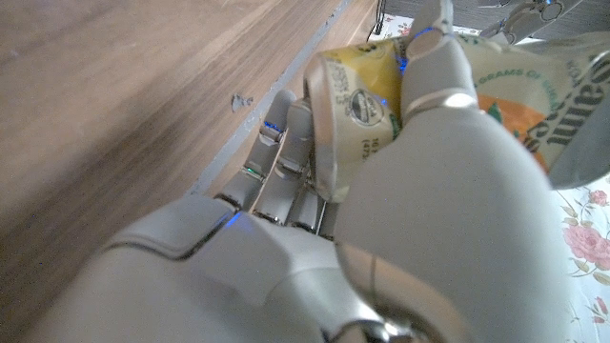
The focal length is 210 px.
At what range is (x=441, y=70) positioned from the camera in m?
0.08

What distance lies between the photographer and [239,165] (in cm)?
22.9

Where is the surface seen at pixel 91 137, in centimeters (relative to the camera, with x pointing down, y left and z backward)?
(-1.8, 10.3, -10.0)

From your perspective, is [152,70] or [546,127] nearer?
[546,127]

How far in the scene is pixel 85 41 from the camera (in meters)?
0.09

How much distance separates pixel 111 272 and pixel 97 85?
91 millimetres

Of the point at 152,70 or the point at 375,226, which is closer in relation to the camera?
the point at 375,226

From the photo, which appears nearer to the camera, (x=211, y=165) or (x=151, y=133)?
(x=151, y=133)

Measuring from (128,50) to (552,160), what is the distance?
202 mm

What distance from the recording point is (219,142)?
0.19 meters

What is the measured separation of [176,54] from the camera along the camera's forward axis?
0.13m

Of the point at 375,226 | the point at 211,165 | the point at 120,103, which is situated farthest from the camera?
the point at 211,165

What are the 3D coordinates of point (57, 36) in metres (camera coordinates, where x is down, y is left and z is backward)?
(-0.050, 0.095, -0.081)

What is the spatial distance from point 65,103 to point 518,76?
0.635 ft

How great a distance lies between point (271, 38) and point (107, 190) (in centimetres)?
17.9

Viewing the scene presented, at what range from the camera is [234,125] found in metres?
0.20

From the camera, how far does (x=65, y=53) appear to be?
0.275 feet

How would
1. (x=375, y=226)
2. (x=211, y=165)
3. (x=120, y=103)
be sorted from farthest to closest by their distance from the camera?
(x=211, y=165) > (x=120, y=103) > (x=375, y=226)

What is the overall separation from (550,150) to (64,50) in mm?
206

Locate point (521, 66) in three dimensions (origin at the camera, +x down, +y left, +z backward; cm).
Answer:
(-4.5, -9.3, -9.2)

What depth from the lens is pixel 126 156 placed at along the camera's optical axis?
117 millimetres

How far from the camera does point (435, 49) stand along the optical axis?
3.21 inches
